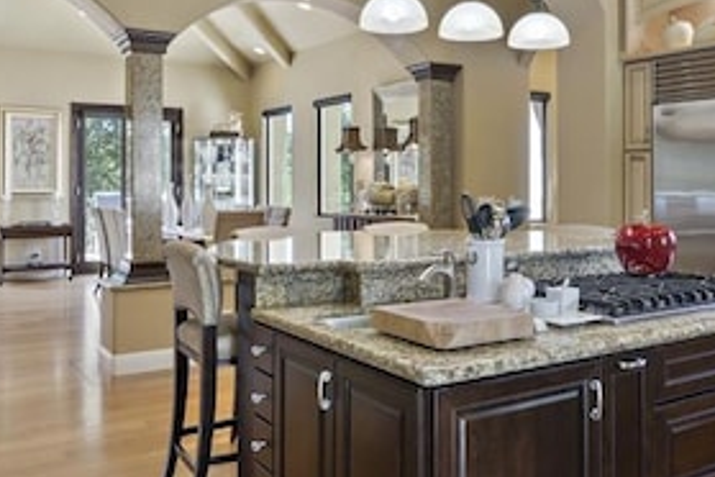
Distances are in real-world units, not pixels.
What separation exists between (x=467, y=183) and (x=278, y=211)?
12.4ft

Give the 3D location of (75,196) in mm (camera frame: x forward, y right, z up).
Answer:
(10577, -3765, 596)

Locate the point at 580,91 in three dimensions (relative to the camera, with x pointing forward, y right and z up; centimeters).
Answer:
(503, 150, 99)

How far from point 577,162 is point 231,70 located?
25.1 feet

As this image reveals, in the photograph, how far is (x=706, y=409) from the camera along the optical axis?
224cm

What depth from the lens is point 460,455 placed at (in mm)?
1773

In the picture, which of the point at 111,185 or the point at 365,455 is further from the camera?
the point at 111,185

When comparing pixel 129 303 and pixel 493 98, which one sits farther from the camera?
pixel 493 98

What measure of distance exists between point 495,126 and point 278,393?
15.9 feet

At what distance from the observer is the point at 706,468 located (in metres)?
2.26

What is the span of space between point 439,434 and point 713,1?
3987 mm

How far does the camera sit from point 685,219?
4.45 m

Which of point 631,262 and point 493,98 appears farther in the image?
point 493,98

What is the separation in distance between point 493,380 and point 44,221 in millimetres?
9663

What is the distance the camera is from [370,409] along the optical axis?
1.94 m

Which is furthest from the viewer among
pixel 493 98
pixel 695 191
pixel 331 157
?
pixel 331 157

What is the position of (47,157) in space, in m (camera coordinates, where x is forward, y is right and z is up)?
(10.40, -4.08, 1.10)

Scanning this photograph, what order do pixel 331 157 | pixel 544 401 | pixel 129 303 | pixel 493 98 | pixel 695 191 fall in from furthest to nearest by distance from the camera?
pixel 331 157 → pixel 493 98 → pixel 129 303 → pixel 695 191 → pixel 544 401

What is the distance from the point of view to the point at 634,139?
4807 mm

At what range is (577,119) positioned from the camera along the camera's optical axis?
5.09 m

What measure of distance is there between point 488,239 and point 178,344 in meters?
1.44

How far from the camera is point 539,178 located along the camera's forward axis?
925 cm

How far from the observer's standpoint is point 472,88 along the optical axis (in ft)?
21.8
